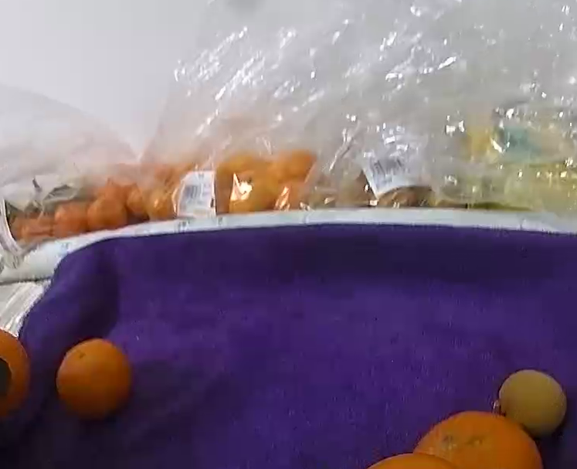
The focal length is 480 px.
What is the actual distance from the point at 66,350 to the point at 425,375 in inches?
8.21

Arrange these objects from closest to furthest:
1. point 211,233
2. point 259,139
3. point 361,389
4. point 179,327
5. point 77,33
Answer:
point 361,389 → point 179,327 → point 211,233 → point 259,139 → point 77,33

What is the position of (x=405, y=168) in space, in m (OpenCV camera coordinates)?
(0.069, -0.042, 0.288)

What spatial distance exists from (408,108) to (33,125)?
0.31 m

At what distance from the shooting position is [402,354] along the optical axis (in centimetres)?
20.2

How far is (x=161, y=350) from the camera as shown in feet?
0.83

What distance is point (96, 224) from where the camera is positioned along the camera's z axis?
1.399 feet

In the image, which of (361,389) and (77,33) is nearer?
(361,389)

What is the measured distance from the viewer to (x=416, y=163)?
0.28 m

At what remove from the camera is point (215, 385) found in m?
0.22

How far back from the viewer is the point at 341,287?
251 mm

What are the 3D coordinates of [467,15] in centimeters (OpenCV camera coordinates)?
(11.1, -16.2, 29.8)

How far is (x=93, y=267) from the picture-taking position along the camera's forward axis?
0.31 metres

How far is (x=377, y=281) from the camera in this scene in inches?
9.60

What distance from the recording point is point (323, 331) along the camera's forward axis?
230 mm

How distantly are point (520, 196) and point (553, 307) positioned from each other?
0.07 metres

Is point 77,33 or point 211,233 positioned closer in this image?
point 211,233

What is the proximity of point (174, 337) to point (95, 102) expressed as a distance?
1.132ft

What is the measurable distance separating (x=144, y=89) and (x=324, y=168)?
0.792 feet

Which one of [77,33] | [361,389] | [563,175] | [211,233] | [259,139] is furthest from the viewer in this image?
[77,33]

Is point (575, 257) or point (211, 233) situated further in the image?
point (211, 233)

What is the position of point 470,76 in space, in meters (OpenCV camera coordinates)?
(0.112, -0.111, 0.292)

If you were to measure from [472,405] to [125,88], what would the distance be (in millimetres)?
452
